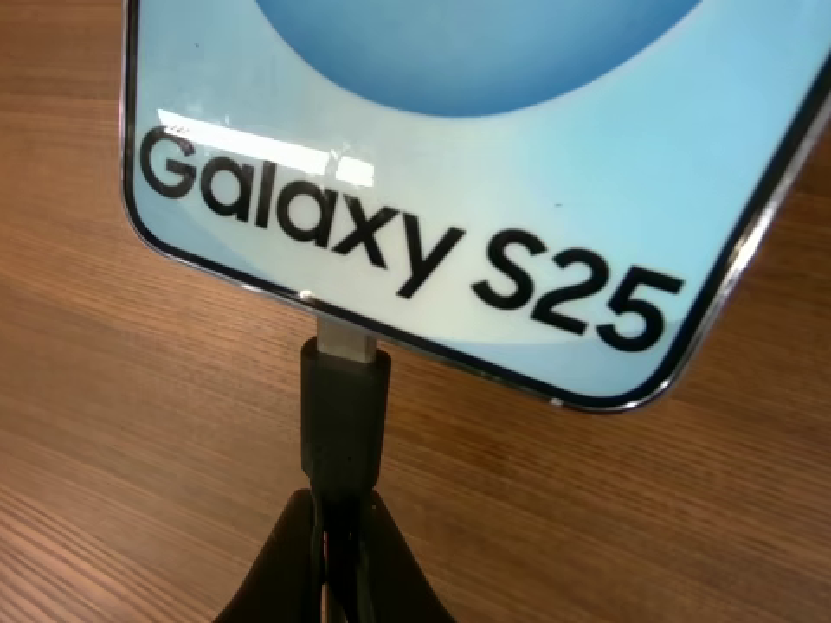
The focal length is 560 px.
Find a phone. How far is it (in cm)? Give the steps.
Position in the image: (490, 179)
Edges: (127, 205), (778, 205)
Apparent span = 778 − 127 = 651 px
Physical span ≈ 7.2 cm
Distance = focal length × physical span / apparent span = 560 × 7.2 / 651 = 6.2 cm
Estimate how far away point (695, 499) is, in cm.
23.4
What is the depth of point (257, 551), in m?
0.290
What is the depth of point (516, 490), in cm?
25.6
